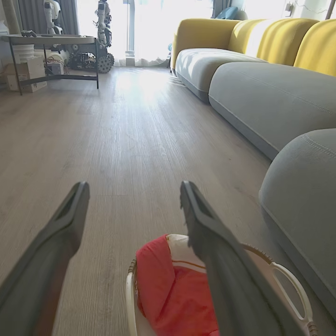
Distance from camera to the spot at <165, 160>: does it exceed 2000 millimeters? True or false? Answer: False.
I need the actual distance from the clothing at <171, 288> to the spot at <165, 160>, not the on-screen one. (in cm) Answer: 71.4 centimeters.
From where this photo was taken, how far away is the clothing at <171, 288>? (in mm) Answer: 463 millimeters.
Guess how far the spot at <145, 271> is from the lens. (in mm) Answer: 445 millimeters.
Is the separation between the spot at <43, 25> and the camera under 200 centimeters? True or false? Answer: False.
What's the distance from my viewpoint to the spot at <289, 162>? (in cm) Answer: 61.5 centimeters.
